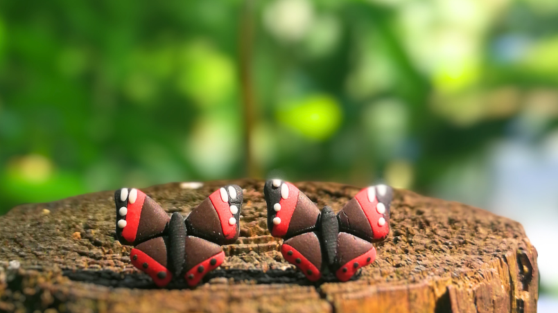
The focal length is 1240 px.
Estimate depth: the polymer clay butterfly located at (328, 229). [mm]
154 millimeters

In this picture, how far from the camera is the butterfly stud earring located at (177, 234)? [mm]
153 millimeters

How much length does the polymer clay butterfly located at (328, 229) have? [mm]
15 millimeters

The butterfly stud earring located at (177, 234) length? [mm]
15 millimeters

Estimate, in the real 3D scene, the distance from the butterfly stud earring located at (177, 234) to the polymer clay butterfly located at (328, 229). [mm]
19 millimeters

